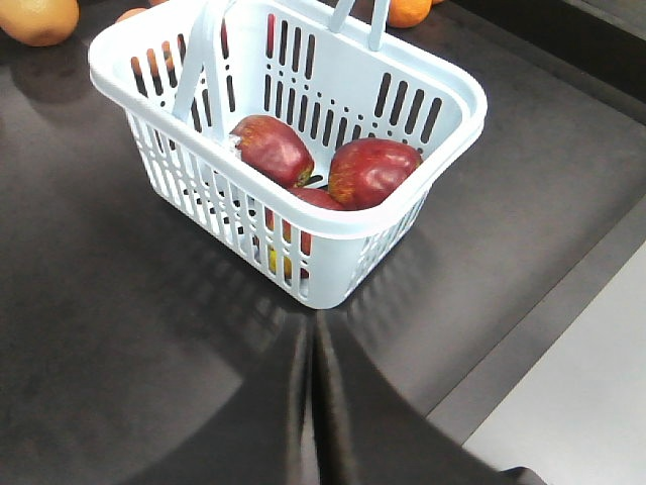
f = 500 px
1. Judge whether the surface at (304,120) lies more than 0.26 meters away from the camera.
Yes
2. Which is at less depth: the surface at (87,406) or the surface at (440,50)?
The surface at (87,406)
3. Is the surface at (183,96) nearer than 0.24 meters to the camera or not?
No
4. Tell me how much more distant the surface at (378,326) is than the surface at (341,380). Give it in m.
Roughly 0.321 meters
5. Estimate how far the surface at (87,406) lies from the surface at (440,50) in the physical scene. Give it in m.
Roughly 0.582 meters
